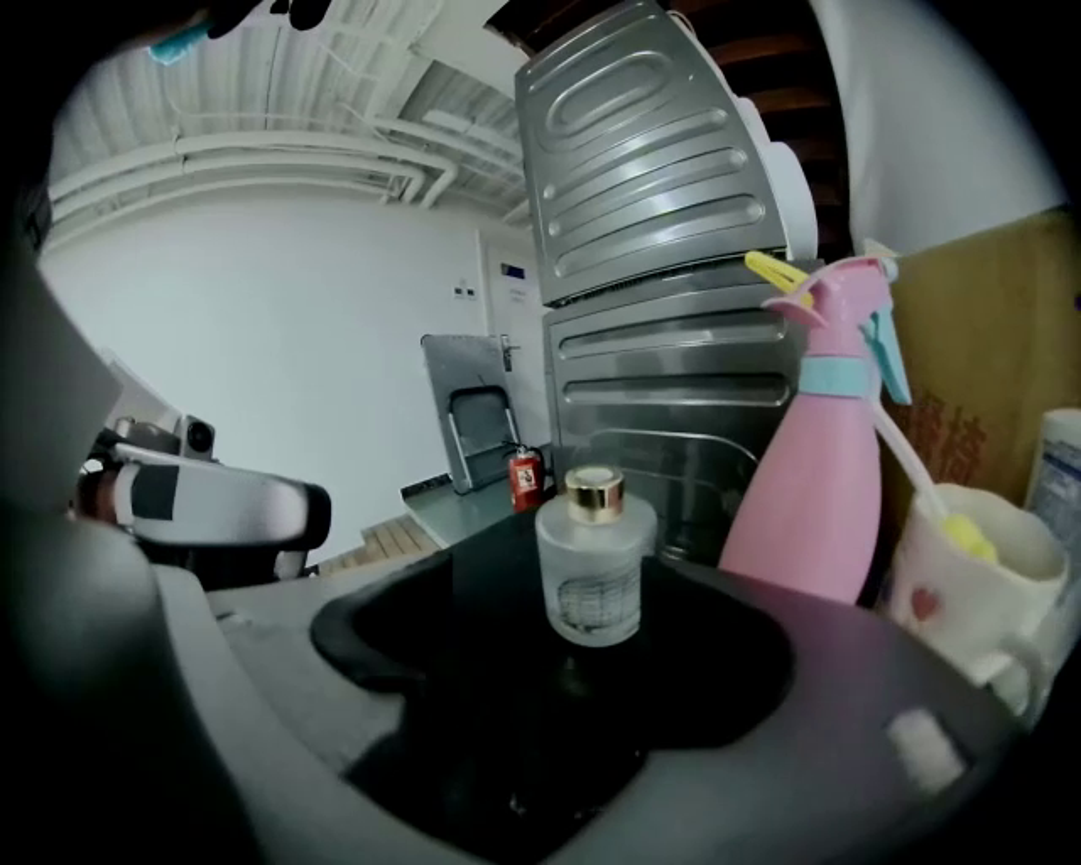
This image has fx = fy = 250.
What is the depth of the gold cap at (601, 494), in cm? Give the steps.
Physical size: about 2.9 cm
Edge pixels: (568, 494), (622, 494)
Size in pixels = 622 - 568 = 54 px
Distance = focal length * physical size / size in pixels = 250 * 2.9 / 54 = 13.4 cm
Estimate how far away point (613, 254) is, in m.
0.404
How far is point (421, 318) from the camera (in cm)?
168.5
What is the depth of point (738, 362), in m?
0.319
